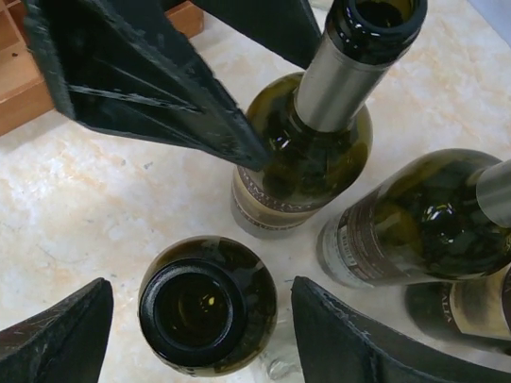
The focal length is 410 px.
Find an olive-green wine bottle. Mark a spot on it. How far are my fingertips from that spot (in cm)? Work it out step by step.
Where the fingertips would meet: pixel (201, 285), depth ~ 14.9 cm
Olive-green wine bottle: pixel (436, 226), depth ~ 20.4 cm
Ahead = object depth - fingertip depth = 20.4 - 14.9 = 5.5 cm
Right of the fingertips ~ 11.7 cm
Down from the fingertips ~ -2.2 cm
Total distance = sqrt(ahead**2 + right**2 + down**2) = sqrt(5.5**2 + 11.7**2 + (-2.2)**2) = 13.1 cm
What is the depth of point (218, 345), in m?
0.11
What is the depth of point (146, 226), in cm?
40.9
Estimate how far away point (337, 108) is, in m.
0.17
